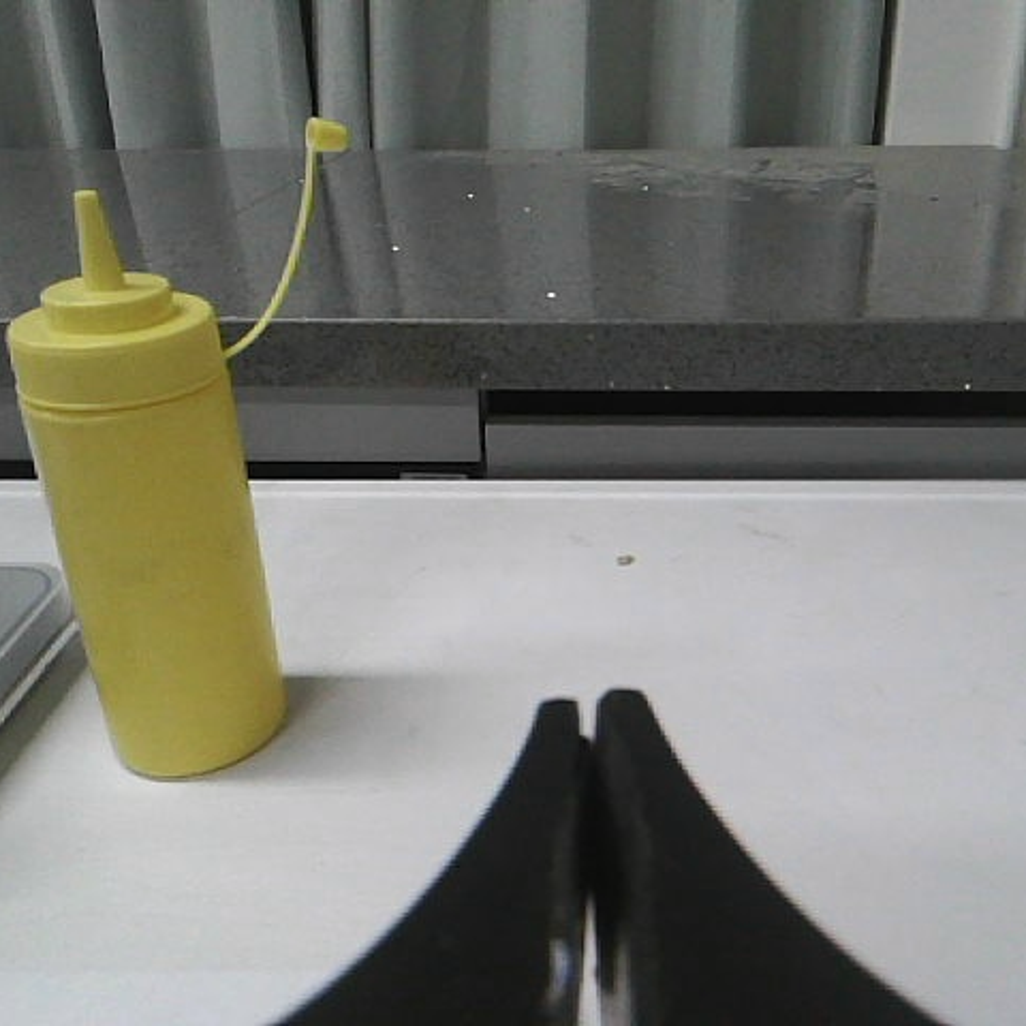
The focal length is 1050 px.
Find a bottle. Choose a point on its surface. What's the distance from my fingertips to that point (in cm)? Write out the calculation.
Where the fingertips would meet: at (616, 777), depth ≈ 11.7 cm
Bottle: at (118, 362), depth ≈ 31.1 cm
Ahead = object depth - fingertip depth = 31.1 - 11.7 = 19.4 cm
Right of the fingertips ≈ -14.1 cm
Down from the fingertips ≈ -6.9 cm
Straight-line distance = sqrt(ahead^2 + right^2 + down^2) = sqrt(19.4^2 + (-14.1)^2 + (-6.9)^2) = 25.0 cm
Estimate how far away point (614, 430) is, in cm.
59.8
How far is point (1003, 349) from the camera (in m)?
0.549
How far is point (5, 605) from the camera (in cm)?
41.8
